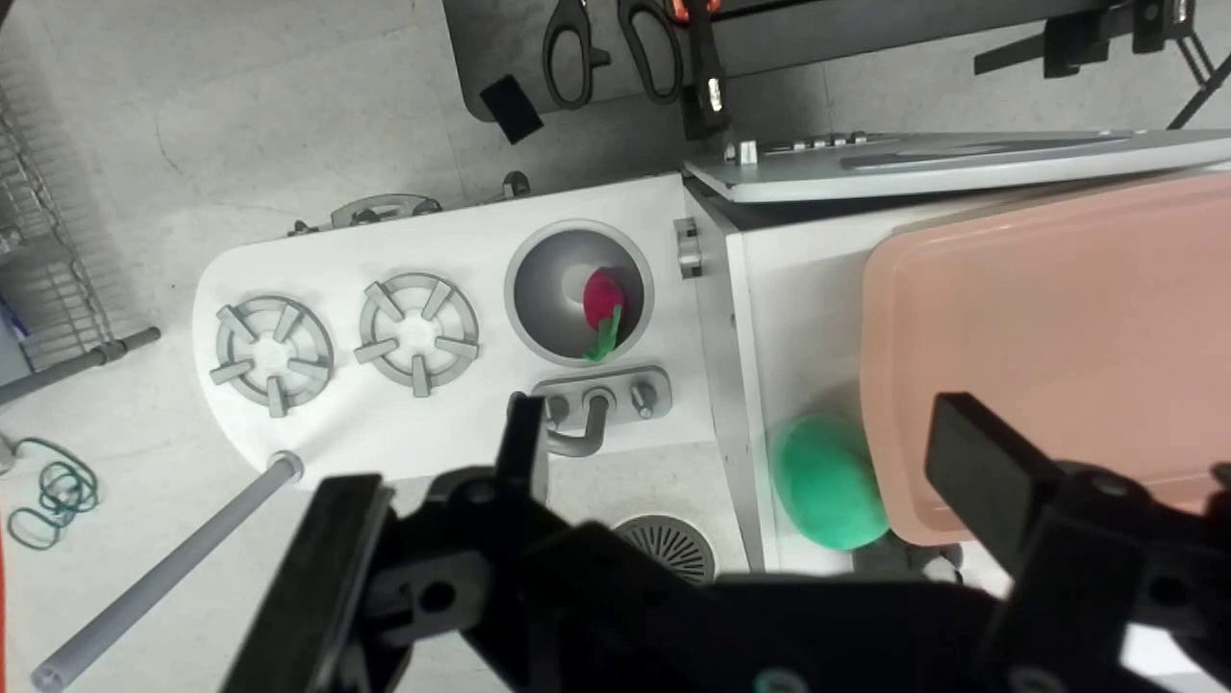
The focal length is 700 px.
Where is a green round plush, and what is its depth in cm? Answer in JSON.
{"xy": [818, 460], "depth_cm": 34.6}
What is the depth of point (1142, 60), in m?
1.081
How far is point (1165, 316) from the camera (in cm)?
30.3
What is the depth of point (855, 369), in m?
0.382
